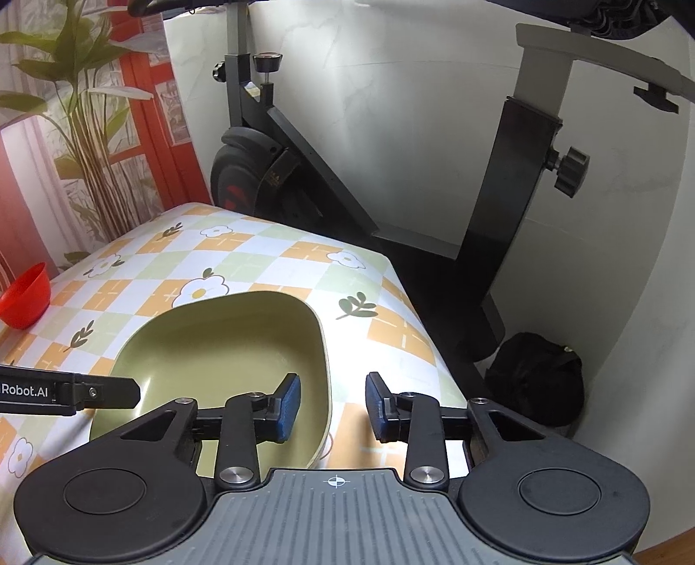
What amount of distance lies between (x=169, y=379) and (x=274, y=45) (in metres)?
1.008

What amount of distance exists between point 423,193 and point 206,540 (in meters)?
0.798

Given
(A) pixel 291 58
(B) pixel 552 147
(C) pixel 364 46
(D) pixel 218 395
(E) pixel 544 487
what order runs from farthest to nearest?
(A) pixel 291 58 → (C) pixel 364 46 → (B) pixel 552 147 → (D) pixel 218 395 → (E) pixel 544 487

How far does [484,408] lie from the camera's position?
3.24 inches

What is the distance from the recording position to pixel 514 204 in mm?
312

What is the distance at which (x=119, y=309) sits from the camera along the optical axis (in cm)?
28.3

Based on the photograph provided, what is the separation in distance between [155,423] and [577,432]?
0.863 m

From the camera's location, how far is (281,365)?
18.4 centimetres

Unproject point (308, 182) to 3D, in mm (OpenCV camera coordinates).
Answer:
(-44, -222, 566)

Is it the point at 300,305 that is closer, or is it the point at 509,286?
the point at 300,305

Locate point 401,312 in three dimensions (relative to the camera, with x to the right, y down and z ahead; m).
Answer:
(0.059, 0.007, 0.273)

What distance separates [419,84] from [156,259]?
624 millimetres

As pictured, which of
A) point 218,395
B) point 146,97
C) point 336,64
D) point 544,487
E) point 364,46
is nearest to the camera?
point 544,487

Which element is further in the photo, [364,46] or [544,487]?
[364,46]

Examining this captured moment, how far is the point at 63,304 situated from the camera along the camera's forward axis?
1.044 feet

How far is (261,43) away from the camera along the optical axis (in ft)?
2.534

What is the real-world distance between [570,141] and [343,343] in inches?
23.35

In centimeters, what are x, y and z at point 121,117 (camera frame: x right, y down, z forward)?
(-42.0, -37.0, 46.5)

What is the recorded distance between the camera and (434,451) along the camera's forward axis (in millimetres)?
64

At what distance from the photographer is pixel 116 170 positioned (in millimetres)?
510

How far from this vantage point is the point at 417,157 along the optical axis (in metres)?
0.691

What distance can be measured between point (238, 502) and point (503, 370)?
0.725 meters
